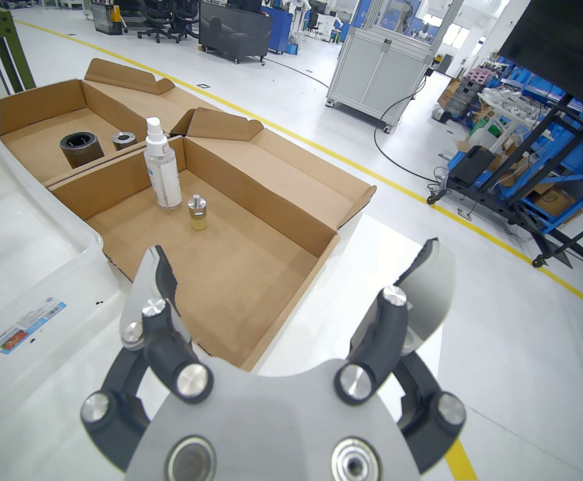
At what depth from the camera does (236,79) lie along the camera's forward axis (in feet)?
8.647

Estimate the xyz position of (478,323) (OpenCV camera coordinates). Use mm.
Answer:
(1041, 489, 1100)

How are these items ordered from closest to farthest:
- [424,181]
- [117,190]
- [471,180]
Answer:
[117,190] → [471,180] → [424,181]

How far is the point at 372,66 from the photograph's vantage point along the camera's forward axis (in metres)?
2.340

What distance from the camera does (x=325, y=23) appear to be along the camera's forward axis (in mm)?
6079

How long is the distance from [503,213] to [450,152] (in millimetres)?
1383

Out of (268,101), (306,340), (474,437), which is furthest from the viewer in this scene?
(268,101)

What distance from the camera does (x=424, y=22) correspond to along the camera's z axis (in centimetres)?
247.1

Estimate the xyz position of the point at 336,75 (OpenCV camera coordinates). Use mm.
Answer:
(624, -1898, 2557)

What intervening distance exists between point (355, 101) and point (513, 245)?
7.238 feet

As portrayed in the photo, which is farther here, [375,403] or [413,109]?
[413,109]

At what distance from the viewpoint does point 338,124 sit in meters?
2.414

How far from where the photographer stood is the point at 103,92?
1.405 ft

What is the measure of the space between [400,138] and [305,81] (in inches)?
70.37

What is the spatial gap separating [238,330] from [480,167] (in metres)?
2.178

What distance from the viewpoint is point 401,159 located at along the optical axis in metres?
2.173

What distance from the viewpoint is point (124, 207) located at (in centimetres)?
34.2

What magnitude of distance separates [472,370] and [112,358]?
4.367 feet

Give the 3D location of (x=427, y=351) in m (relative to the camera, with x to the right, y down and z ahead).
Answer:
(0.206, 0.173, 0.304)

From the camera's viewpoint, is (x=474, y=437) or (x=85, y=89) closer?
(x=85, y=89)

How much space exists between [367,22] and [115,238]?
10.237 feet

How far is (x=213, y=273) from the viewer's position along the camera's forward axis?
1.005 feet
